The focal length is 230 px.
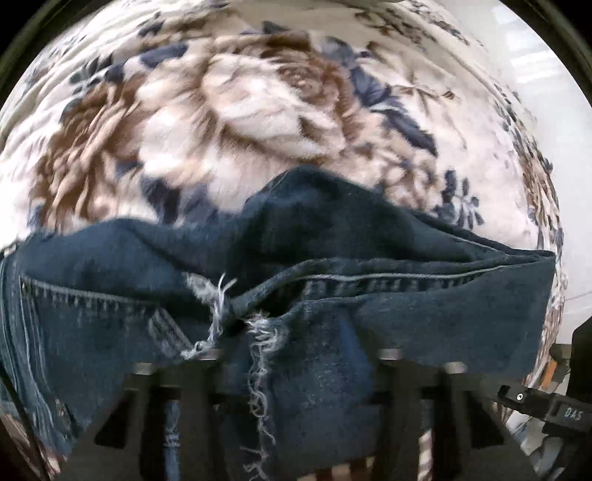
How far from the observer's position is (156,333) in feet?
0.374

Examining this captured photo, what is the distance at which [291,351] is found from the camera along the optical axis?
11.8 centimetres

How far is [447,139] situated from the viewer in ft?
0.581

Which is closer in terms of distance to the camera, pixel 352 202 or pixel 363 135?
pixel 352 202

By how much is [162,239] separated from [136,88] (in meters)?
0.163

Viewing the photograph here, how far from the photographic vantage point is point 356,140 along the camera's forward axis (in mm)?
170

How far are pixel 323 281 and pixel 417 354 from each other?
74mm

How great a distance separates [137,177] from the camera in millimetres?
133

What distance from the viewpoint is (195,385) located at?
63mm

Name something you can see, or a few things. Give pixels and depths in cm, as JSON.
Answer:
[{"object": "floral blanket", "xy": [241, 104], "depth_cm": 14.8}, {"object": "frayed denim hem", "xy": [266, 336], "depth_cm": 11.6}]

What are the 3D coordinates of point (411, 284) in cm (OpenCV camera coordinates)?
(7.4, 2.0, 13.3)

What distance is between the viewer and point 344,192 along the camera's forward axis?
0.451 feet

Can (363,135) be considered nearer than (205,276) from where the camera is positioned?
No

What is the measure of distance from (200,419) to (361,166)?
0.602ft

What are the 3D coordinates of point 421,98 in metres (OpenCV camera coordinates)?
(0.138, -0.170, 0.181)

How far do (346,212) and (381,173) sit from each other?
0.060m

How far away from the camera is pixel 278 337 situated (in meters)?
0.117
